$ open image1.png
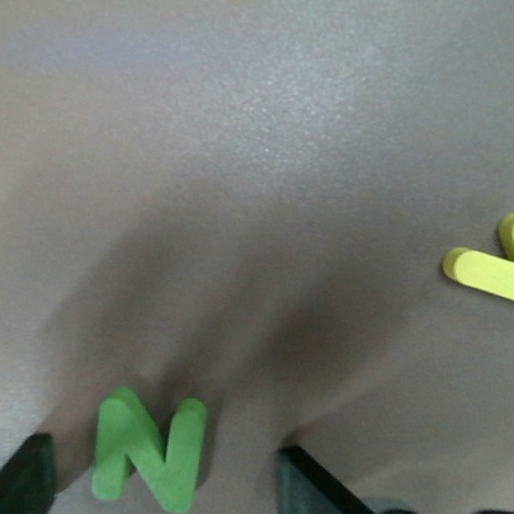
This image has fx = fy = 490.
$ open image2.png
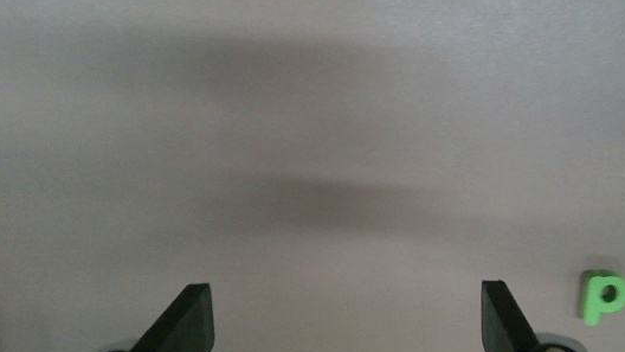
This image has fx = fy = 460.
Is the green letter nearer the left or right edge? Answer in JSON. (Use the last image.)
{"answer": "right"}
